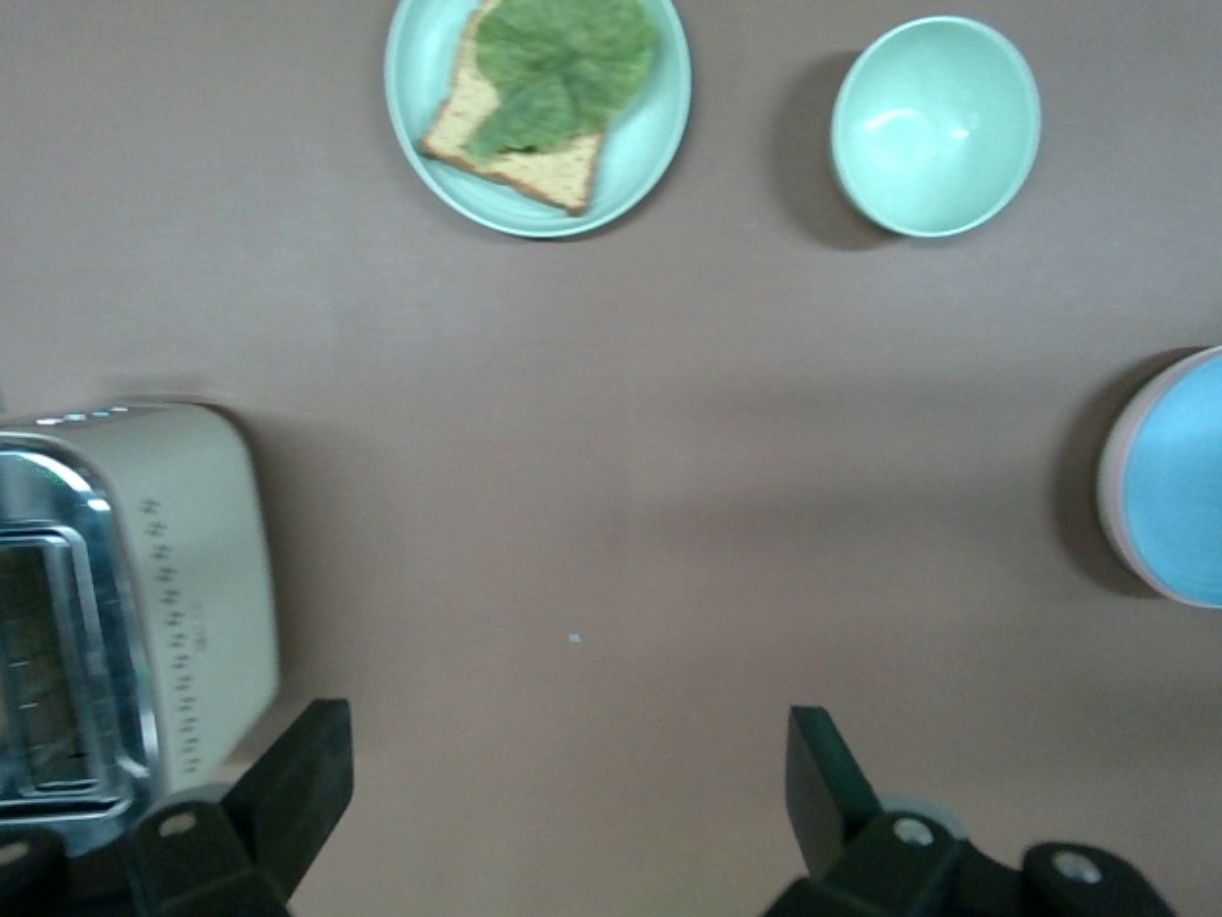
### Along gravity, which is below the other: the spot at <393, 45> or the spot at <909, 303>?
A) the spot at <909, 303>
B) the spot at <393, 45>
A)

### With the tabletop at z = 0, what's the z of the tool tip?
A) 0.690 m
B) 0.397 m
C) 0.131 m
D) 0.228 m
B)

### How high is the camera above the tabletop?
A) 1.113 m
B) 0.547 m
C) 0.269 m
B)

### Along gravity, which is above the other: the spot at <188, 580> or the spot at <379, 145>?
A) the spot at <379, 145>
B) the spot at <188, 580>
B)

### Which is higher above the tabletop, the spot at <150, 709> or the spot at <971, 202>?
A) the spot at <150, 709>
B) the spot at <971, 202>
A)

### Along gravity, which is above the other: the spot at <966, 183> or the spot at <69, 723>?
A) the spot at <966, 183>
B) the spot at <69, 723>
B)

